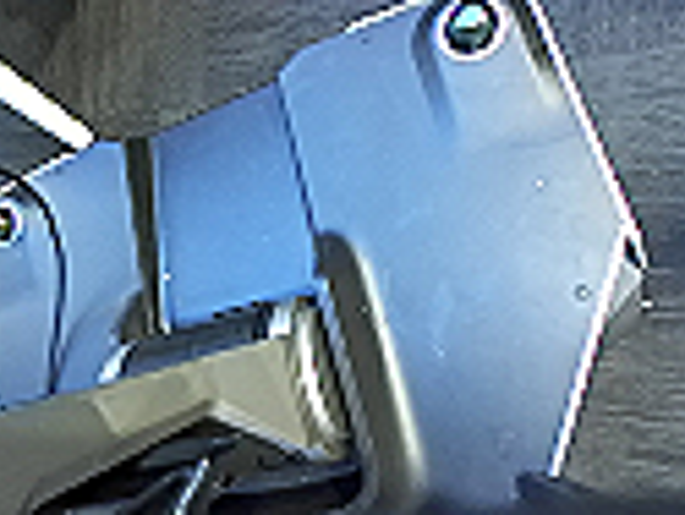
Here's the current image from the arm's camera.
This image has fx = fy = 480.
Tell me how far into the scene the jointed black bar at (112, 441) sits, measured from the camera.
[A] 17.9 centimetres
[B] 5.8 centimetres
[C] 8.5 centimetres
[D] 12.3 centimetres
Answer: A
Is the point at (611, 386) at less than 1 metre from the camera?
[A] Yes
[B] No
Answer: A
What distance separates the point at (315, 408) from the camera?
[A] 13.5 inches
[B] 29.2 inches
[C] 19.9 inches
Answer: A
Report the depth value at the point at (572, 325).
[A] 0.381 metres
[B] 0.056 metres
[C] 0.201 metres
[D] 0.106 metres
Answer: A
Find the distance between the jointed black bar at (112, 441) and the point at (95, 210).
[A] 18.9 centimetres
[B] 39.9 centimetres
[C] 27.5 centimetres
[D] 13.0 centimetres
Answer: B
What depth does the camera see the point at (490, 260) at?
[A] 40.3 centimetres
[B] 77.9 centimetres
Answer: A
